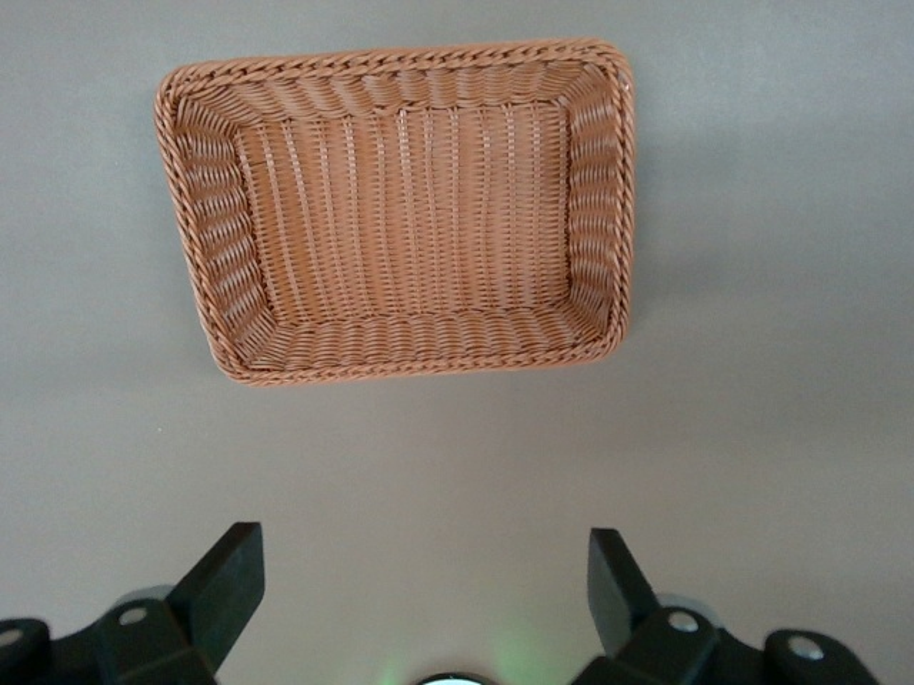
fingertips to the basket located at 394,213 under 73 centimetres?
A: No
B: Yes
B

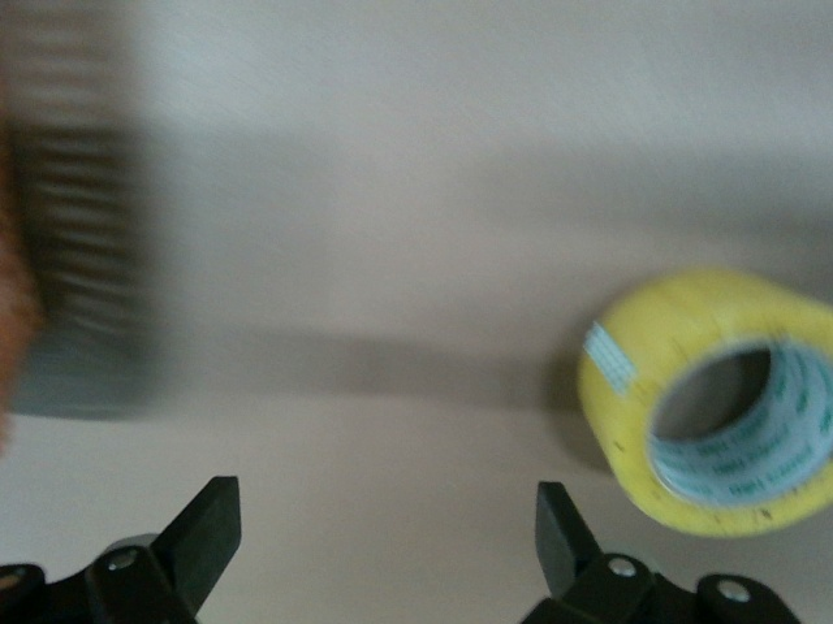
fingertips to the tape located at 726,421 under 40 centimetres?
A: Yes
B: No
A

